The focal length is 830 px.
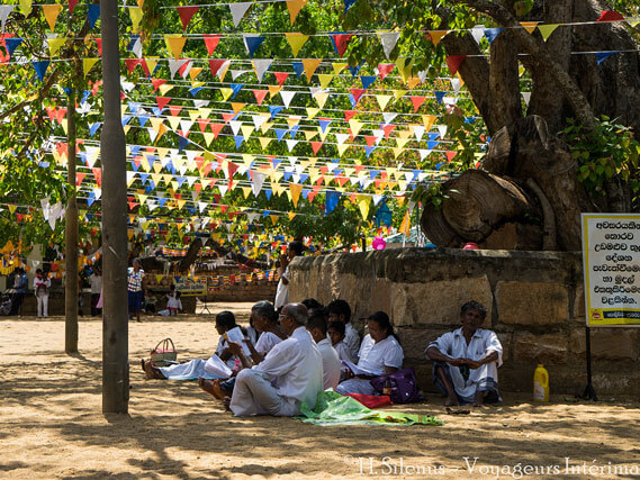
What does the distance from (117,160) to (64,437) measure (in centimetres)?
229

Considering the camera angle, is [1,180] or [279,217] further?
[279,217]

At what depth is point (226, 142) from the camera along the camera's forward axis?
68.6 ft

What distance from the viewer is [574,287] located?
26.1 ft

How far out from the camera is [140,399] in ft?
25.2

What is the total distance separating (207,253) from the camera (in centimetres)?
3912

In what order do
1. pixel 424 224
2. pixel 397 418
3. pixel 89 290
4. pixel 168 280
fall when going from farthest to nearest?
pixel 168 280 > pixel 89 290 > pixel 424 224 > pixel 397 418

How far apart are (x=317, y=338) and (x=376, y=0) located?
362 centimetres

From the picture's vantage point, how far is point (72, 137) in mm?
11549

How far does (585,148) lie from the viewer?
27.7ft

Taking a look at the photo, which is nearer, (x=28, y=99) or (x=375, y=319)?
(x=375, y=319)

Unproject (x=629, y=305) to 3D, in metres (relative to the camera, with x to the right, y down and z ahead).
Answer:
(2.85, 0.60, 7.66)

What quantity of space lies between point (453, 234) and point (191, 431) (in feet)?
13.8

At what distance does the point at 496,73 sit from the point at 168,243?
2275 centimetres

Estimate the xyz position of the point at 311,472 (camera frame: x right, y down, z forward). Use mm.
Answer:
(-50, 1301, 4625)

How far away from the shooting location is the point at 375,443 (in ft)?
17.9

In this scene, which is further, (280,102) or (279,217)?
(279,217)

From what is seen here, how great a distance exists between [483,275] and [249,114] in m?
6.64

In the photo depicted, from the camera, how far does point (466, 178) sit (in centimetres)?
883

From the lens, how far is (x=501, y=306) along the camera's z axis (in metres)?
7.89

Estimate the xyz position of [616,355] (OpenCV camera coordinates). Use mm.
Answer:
(2831, 1105, 7912)

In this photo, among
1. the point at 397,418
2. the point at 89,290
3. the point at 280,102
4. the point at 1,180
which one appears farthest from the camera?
the point at 89,290

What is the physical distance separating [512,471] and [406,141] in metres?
9.95
